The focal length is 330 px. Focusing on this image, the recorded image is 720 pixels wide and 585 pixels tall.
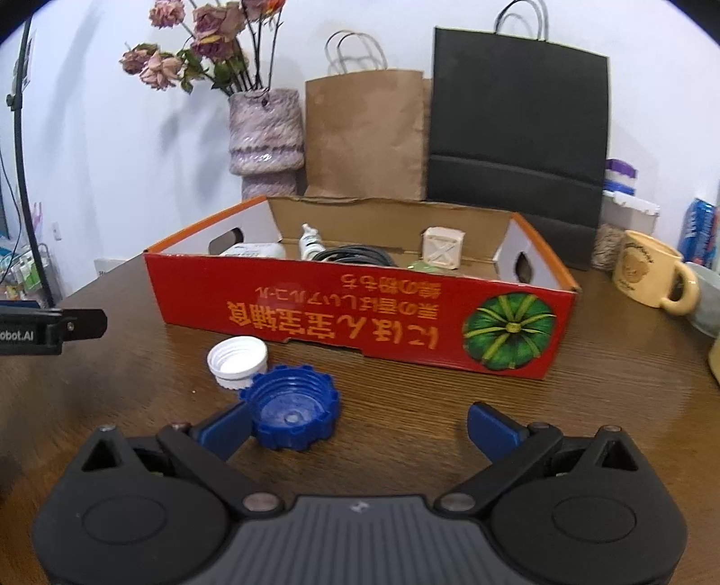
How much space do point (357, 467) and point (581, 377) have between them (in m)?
0.176

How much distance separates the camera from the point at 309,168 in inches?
20.60

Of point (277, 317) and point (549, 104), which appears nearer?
point (277, 317)

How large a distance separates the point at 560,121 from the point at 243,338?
443mm

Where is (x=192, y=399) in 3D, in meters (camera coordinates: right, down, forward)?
(-0.108, 0.047, 0.191)

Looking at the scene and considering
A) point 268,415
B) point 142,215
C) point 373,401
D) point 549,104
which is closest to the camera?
point 268,415

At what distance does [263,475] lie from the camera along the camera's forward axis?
5.86 inches

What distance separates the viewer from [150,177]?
692 mm

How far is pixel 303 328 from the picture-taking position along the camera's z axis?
0.753ft

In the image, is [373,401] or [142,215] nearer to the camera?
[373,401]

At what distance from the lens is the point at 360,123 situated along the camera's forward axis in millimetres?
447

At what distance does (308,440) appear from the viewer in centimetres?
15.7

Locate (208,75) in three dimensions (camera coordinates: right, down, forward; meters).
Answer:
(-0.256, -0.417, 0.399)

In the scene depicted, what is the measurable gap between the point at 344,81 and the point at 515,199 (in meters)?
0.322

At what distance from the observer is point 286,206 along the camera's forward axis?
0.415 m

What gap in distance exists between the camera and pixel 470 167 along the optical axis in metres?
0.392

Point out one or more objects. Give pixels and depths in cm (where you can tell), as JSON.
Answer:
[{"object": "white cap", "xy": [237, 360], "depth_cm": 20.2}, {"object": "blue ridged cap", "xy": [293, 414], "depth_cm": 15.6}, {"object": "coiled black cable", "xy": [356, 257]}, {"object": "yellow mug", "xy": [653, 270]}, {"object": "red cardboard box", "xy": [360, 315], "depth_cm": 21.2}, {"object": "beige cube", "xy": [443, 246], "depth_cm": 35.7}]

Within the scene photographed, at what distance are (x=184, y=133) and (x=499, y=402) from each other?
0.811m
